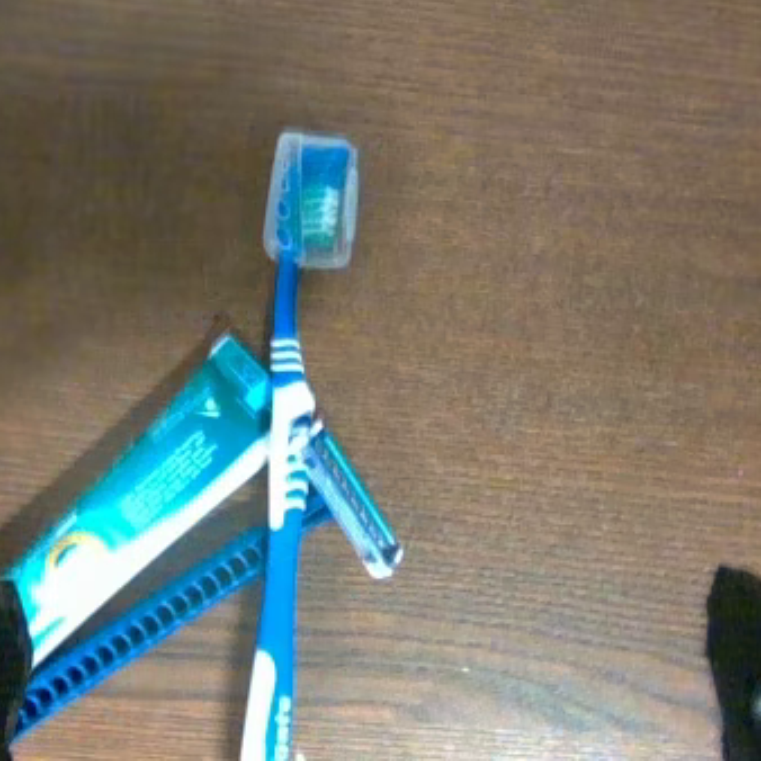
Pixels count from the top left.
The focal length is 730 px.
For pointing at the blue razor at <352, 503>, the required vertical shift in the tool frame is down.
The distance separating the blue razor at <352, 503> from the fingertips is 9.8 centimeters.
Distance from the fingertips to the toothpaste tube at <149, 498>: 10.8 centimeters.
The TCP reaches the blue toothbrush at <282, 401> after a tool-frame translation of 1.6 centimeters left, 2.2 centimeters down and 10.1 centimeters forward.
